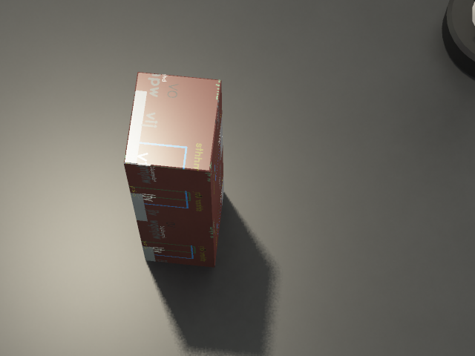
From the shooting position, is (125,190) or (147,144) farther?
(125,190)

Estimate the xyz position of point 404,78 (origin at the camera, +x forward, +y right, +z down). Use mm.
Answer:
(1113, 154, -91)

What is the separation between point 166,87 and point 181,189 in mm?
75

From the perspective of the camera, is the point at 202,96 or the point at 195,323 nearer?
the point at 202,96

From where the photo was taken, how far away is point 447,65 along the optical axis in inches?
44.01

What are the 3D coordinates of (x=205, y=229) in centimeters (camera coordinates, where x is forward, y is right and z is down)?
(95.4, -2.5, 4.1)

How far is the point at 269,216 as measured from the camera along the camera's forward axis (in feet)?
3.488

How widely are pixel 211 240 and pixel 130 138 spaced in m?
0.162

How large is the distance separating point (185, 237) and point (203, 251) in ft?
0.109

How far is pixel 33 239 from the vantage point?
105.5cm

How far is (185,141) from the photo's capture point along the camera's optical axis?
33.29 inches

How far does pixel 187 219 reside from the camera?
3.068 feet

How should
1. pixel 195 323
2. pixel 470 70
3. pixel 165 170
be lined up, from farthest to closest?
pixel 470 70 → pixel 195 323 → pixel 165 170

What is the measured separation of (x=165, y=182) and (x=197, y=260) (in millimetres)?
181

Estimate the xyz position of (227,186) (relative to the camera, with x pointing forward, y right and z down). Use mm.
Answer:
(1073, -9, 8)

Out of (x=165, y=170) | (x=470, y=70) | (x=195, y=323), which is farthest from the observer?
(x=470, y=70)

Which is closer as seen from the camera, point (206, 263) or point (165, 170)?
point (165, 170)

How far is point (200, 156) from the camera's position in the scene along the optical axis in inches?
33.13

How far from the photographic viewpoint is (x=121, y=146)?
1.087 meters

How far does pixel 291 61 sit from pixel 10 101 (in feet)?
0.851

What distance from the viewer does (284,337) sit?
1023 millimetres

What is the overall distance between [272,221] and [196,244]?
0.097 meters

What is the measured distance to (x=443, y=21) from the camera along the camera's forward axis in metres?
1.123
